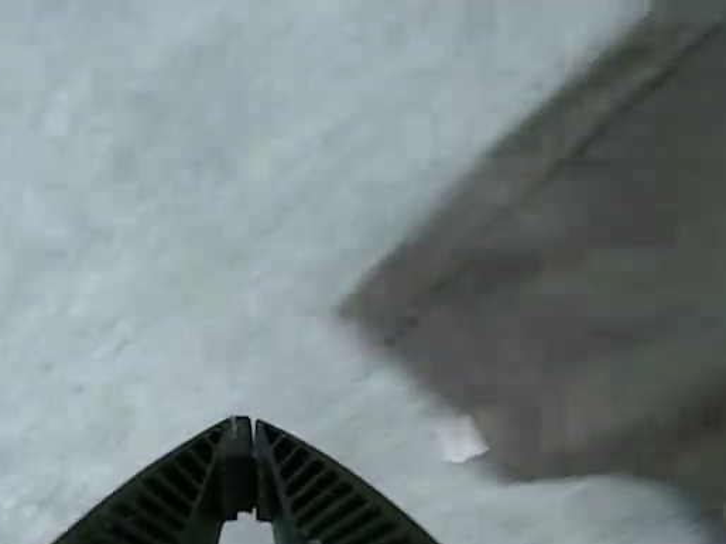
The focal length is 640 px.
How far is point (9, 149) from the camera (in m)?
0.20
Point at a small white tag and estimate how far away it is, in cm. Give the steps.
Location: (459, 442)
Edges: (441, 449), (478, 430)
Size in pixels = √((478 - 441)² + (449 - 430)²) = 42 px
Real size ≈ 1.5 cm
Distance from the camera = focal length × real size / size in pixels = 640 × 1.5 / 42 = 22.9 cm
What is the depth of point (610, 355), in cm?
22.3
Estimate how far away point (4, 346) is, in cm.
23.5
